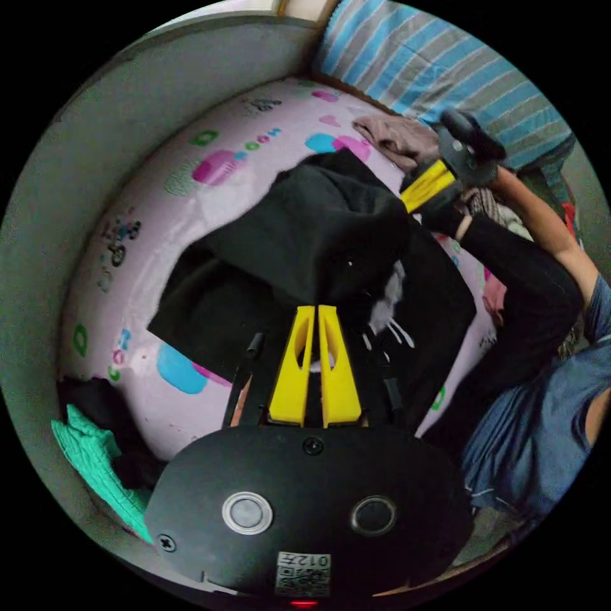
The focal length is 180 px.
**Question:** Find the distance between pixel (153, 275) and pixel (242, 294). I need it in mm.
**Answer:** 243 millimeters

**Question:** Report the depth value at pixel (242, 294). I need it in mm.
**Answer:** 309 millimeters

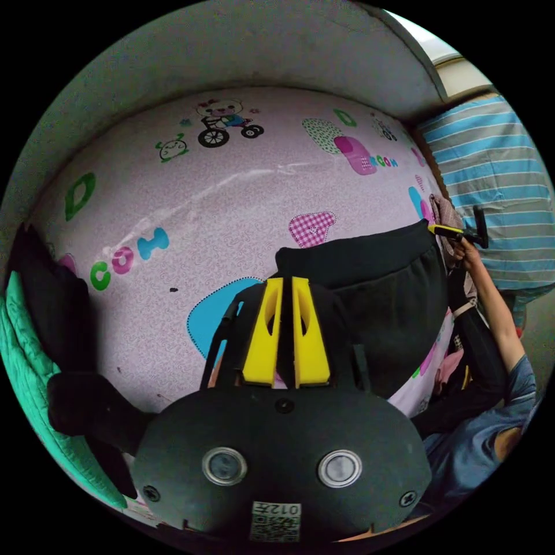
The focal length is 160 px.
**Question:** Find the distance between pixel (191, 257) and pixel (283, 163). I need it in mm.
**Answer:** 235 millimeters

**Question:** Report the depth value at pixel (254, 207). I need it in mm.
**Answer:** 239 millimeters

